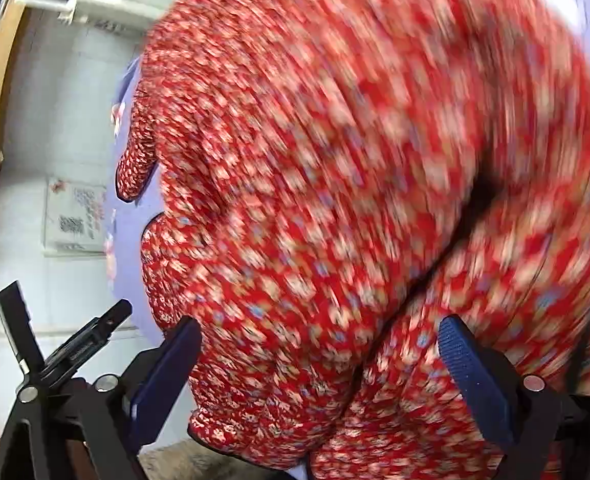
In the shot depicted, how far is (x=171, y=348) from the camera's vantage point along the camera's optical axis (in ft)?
0.287

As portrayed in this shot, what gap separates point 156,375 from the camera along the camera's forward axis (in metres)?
0.075

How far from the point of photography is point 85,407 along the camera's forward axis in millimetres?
55

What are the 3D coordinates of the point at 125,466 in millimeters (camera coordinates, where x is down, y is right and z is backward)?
(42, -32, -41)

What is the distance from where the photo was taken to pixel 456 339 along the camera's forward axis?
0.091 m

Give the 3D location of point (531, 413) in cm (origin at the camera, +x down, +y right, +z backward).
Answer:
(4.0, 5.3, -4.8)

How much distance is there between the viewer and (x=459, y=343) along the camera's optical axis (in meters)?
0.088

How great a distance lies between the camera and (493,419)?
59mm

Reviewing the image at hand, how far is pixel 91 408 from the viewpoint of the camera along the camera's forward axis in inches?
2.17

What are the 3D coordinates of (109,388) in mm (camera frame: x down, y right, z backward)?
(38, -48, -64)

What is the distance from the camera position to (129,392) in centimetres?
6.6

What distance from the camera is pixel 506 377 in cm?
6.4
